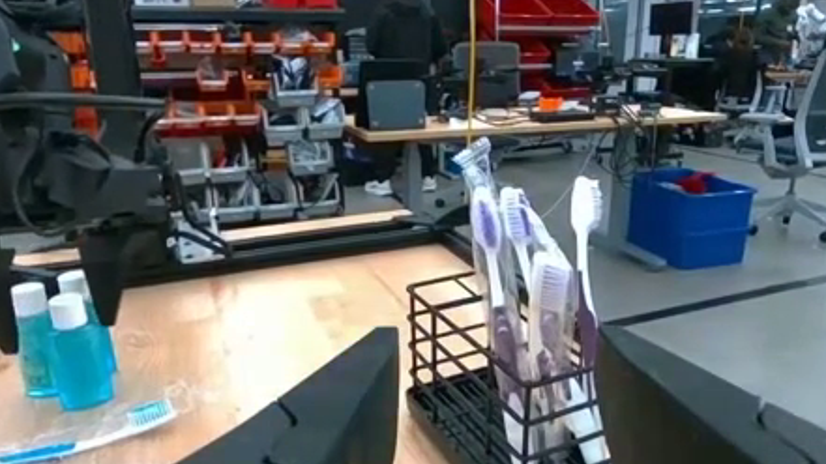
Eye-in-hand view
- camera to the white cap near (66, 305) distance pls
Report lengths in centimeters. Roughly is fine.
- about 43 centimeters
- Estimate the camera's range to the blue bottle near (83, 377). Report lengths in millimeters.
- about 451 millimeters
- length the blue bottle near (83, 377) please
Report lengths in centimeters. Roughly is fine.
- about 9 centimeters
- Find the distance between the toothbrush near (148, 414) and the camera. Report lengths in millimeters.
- about 443 millimeters
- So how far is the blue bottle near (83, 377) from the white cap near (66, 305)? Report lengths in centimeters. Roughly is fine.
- about 6 centimeters
